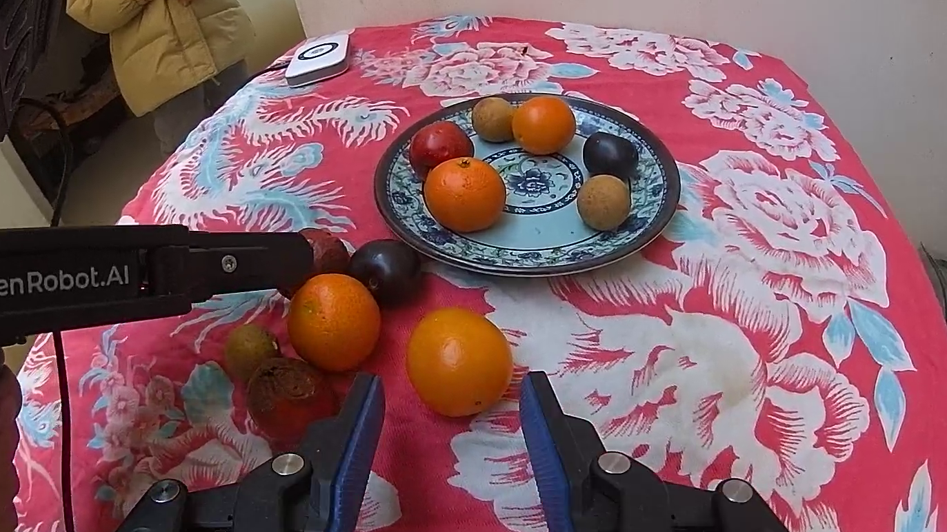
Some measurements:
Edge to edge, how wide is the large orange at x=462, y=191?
3 centimetres.
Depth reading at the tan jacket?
63 centimetres.
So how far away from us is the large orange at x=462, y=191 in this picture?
17 centimetres.
